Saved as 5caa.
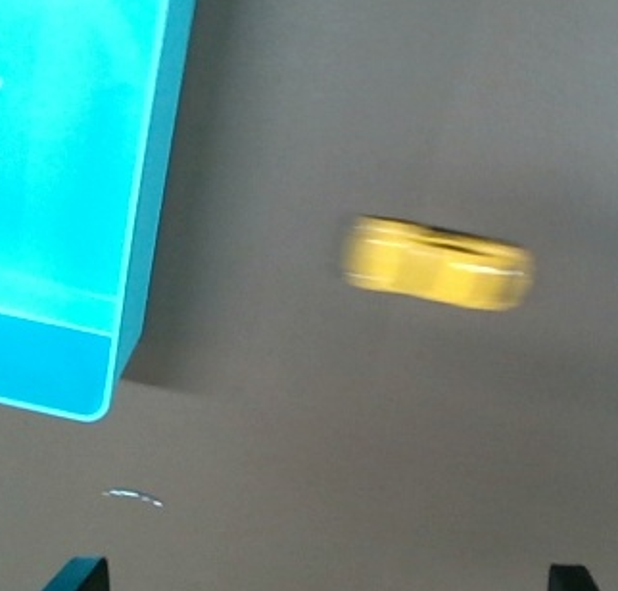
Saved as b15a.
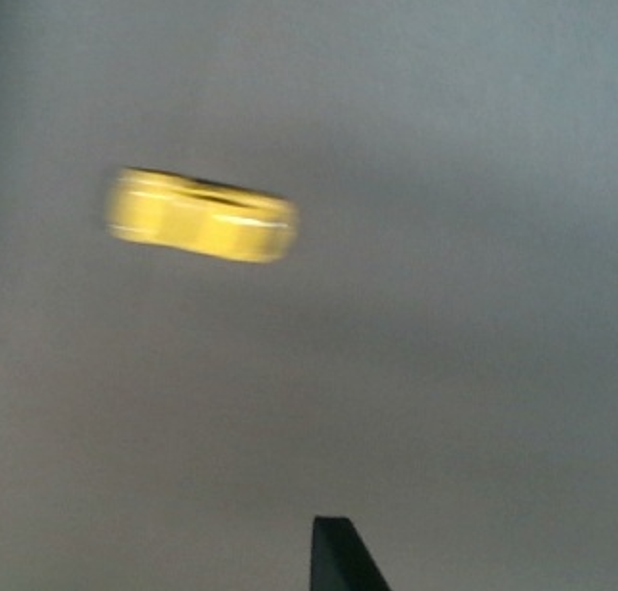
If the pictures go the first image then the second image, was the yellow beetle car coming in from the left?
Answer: No
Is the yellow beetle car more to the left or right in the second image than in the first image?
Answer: Left
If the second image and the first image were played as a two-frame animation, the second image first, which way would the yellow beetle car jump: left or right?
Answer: Right
